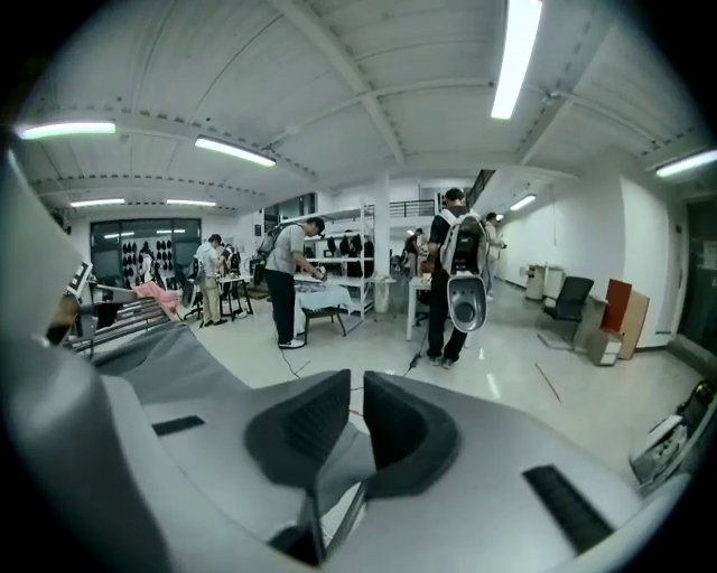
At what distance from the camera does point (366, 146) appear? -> 89.4 in or so.
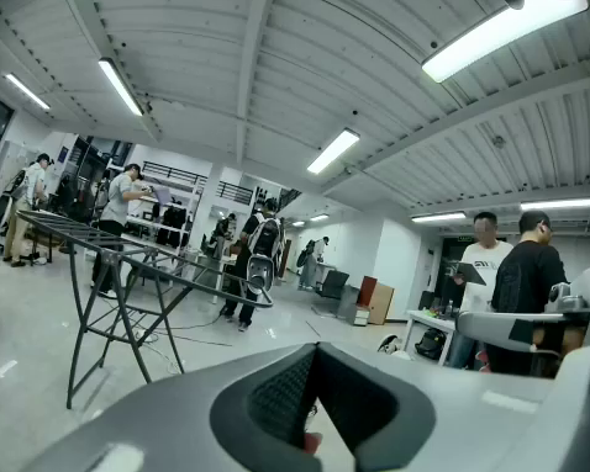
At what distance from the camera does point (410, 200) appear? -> 144.4 in or so.
